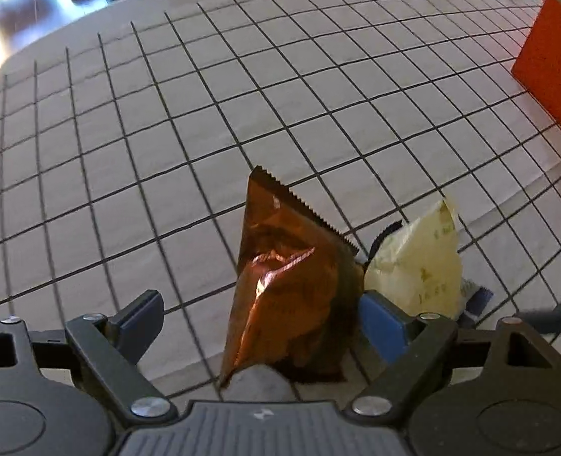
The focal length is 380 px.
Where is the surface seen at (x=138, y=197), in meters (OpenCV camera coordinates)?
(-0.097, -0.020, 0.245)

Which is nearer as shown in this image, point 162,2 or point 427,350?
point 427,350

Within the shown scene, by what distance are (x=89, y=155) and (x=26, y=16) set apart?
2423mm

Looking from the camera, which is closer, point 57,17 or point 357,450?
point 357,450

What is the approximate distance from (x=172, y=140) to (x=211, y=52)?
0.108 m

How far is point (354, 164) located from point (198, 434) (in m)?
0.233

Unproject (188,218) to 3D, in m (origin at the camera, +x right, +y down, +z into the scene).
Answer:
(-0.060, -0.006, 0.239)

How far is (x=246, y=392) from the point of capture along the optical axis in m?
0.193

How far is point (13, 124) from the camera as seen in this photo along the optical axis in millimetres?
274

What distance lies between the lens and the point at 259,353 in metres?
0.150

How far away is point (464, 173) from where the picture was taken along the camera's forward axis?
0.264m

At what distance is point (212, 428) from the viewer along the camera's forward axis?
0.184 feet

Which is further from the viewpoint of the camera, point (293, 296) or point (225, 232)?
point (225, 232)

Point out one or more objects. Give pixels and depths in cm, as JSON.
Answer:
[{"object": "orange-brown snack bag", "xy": [291, 288], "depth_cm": 15.6}]

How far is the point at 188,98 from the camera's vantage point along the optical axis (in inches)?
11.34

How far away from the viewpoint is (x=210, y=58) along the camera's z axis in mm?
311

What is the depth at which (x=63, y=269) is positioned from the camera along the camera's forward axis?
218 millimetres

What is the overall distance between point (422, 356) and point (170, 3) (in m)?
0.425
